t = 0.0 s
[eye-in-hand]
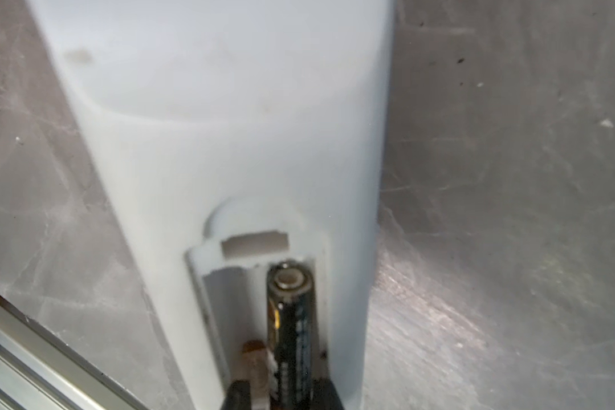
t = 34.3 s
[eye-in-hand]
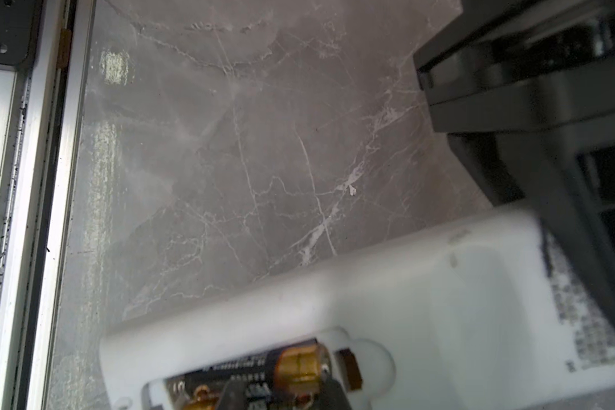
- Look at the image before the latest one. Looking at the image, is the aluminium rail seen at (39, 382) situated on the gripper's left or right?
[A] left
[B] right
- A
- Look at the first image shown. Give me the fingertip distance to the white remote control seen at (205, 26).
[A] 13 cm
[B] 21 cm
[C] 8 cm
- C
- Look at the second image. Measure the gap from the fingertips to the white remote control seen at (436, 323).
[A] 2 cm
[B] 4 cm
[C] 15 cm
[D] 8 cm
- B
